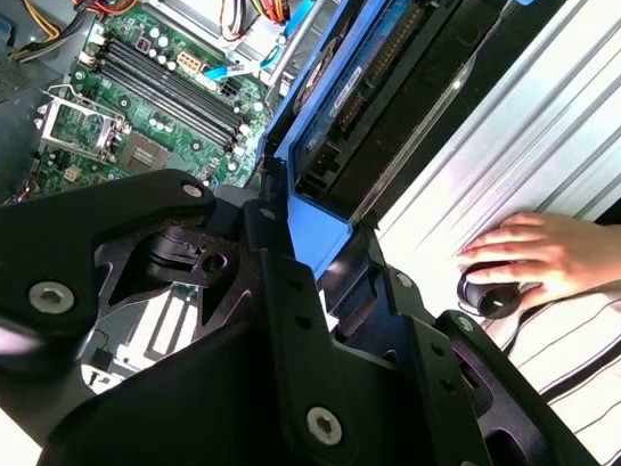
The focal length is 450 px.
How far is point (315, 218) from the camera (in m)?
0.144
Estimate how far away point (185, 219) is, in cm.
9.9
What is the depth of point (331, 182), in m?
0.147
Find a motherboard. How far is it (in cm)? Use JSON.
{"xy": [140, 108], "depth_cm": 41.4}
